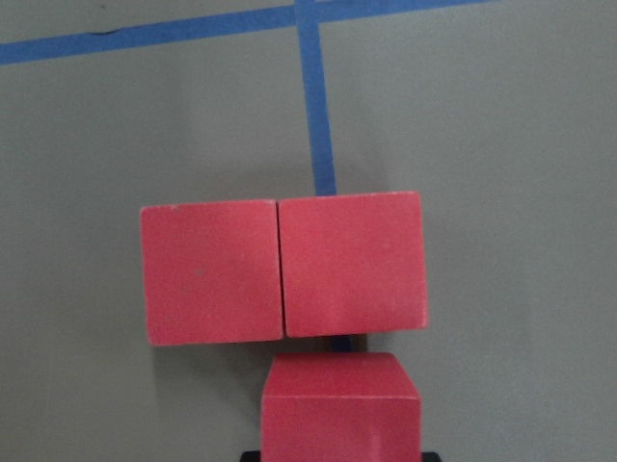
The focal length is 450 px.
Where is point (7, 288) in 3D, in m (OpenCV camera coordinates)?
(-0.144, 0.027, 0.214)

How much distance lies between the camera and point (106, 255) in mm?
212

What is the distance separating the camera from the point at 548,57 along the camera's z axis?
20.3 cm

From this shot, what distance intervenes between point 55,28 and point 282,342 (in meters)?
0.184

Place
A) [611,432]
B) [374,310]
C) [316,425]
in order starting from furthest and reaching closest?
[611,432] → [374,310] → [316,425]

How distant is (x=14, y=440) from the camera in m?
0.213

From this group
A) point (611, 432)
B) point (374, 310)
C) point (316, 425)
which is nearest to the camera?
point (316, 425)

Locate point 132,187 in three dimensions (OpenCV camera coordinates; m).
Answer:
(-0.083, -0.022, 0.211)

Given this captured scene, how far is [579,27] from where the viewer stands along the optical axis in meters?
0.202

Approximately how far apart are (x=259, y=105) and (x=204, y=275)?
90 mm

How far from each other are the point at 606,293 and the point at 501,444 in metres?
0.084

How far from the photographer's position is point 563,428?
7.99 inches

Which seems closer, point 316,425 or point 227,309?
point 316,425

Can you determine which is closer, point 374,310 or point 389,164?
point 374,310

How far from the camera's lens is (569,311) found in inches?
7.98

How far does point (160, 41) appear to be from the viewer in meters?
0.210

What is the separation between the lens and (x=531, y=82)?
0.203m

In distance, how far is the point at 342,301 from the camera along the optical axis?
0.159m

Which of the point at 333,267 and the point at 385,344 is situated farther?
the point at 385,344

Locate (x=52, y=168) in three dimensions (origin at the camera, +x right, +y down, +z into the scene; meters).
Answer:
(-0.122, -0.031, 0.213)

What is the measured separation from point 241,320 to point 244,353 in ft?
0.182

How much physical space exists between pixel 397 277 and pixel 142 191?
0.127 meters

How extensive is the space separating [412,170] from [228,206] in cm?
9.1
